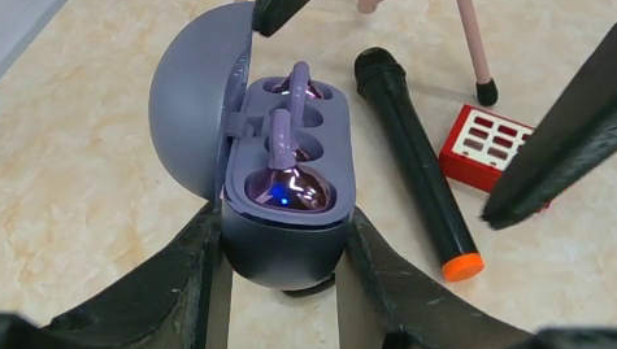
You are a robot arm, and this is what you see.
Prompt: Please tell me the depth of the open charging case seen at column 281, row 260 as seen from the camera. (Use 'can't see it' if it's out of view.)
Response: 110 millimetres

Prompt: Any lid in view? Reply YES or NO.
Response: YES

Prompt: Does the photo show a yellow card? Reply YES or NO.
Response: NO

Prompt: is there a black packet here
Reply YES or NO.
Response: NO

